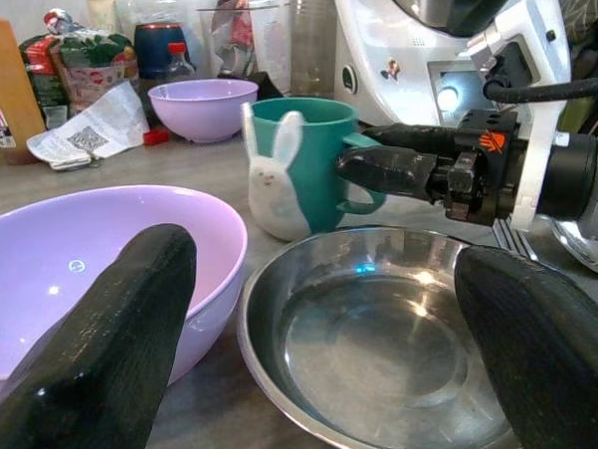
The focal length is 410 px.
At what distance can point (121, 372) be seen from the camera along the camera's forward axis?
0.203 feet

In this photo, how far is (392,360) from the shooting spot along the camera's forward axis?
207mm

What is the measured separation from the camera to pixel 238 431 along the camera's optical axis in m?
0.178

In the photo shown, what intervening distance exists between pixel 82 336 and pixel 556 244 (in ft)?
1.081

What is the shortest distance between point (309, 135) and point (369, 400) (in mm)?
154

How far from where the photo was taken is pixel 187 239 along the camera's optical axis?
96 mm

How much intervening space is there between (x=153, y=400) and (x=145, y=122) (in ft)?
1.722

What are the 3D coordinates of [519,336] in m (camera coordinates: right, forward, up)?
(0.040, 0.073, -0.020)

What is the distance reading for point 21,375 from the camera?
0.055m

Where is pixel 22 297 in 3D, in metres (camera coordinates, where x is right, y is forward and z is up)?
(-0.142, 0.207, -0.037)

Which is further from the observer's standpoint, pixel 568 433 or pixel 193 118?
pixel 193 118

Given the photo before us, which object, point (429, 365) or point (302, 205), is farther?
point (302, 205)

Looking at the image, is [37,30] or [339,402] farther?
[37,30]

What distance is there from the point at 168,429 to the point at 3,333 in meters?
0.090

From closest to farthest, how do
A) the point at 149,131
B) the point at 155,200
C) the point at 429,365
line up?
1. the point at 429,365
2. the point at 155,200
3. the point at 149,131

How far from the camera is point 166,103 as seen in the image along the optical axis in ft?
1.585

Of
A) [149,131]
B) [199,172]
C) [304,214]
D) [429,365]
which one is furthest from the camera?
[149,131]

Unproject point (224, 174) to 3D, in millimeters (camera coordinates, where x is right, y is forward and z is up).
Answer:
(-80, 437, 54)

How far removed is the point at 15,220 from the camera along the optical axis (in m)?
0.215

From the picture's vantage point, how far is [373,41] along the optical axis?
492 mm

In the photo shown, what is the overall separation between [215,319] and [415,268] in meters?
0.137

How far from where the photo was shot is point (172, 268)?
0.083 meters
